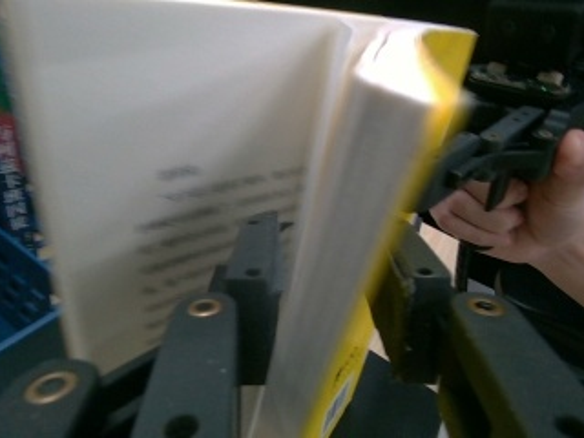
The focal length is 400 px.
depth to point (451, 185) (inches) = 7
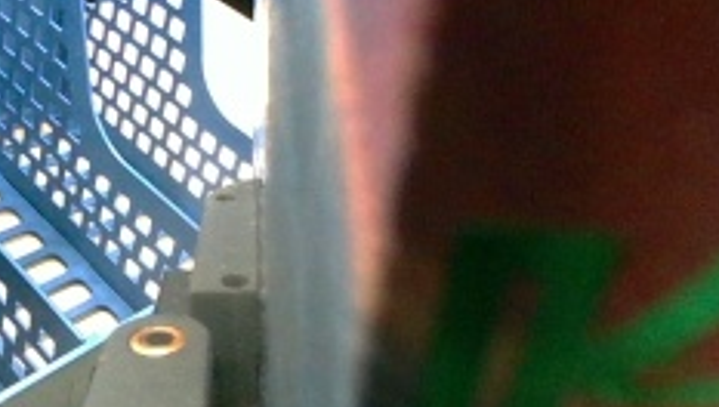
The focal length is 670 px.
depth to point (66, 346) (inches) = 10
